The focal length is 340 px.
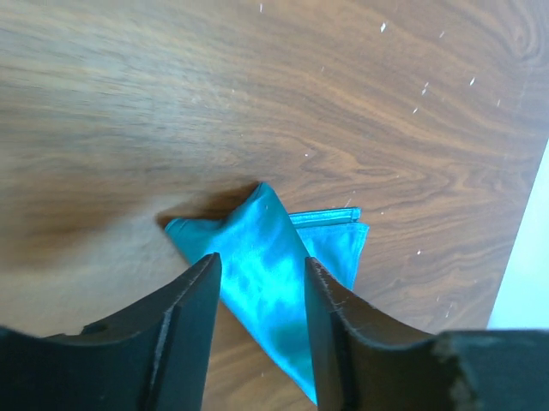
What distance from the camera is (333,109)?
9.42 inches

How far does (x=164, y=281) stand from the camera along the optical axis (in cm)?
19.3

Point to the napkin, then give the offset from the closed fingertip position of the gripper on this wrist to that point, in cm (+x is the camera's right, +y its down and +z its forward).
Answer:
(330,248), offset (4.9, 0.9, 12.5)

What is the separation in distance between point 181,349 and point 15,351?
55 mm

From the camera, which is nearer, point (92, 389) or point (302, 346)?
point (92, 389)

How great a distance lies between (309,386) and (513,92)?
0.44m

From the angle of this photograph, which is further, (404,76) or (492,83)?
(492,83)

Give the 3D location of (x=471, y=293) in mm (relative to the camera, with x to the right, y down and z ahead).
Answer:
(314, 140, 544)

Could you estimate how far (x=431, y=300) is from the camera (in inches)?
17.71

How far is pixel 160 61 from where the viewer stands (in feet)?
0.53

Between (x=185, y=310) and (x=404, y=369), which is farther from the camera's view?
(x=185, y=310)

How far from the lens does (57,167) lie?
0.15 meters

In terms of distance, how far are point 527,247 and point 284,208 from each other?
64.4cm

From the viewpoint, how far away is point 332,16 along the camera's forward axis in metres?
0.22

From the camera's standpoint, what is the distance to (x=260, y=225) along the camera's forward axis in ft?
0.69

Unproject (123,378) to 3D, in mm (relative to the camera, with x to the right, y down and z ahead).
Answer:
(-26, 28, 54)

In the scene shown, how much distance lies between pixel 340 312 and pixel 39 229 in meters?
0.14

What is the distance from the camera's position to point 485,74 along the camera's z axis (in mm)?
370
